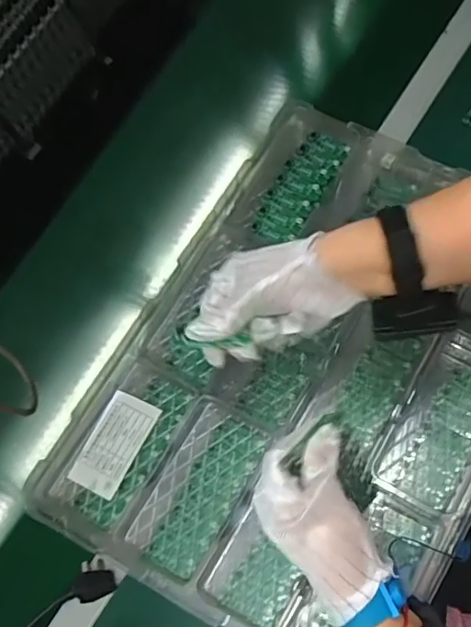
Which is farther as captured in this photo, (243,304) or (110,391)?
(110,391)

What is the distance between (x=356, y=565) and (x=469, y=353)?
0.31m

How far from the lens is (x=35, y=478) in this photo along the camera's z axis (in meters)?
0.56

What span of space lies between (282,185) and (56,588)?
57.3cm

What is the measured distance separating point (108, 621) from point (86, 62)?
28.63 inches

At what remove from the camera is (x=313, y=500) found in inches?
11.89

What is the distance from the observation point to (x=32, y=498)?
55.1cm

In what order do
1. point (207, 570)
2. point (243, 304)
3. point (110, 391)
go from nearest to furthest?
point (243, 304), point (207, 570), point (110, 391)

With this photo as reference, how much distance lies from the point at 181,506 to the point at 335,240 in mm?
318

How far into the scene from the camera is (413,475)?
0.48 m

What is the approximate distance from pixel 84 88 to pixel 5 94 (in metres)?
0.12

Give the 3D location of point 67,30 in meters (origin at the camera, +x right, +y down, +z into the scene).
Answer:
(-0.197, -0.339, 0.814)

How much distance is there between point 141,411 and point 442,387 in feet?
1.06

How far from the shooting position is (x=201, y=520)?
1.667ft

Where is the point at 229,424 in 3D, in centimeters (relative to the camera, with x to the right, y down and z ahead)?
(-0.2, 12.9, 55.1)

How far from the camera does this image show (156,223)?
0.96 meters

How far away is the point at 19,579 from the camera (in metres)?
0.64

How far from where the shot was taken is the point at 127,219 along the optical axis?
936mm

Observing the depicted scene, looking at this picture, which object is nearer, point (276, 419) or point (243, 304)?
point (243, 304)

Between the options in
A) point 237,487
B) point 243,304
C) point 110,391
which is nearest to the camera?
point 243,304

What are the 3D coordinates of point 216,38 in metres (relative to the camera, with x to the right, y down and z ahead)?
(-0.010, -0.420, 0.973)

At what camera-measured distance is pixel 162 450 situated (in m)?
0.55
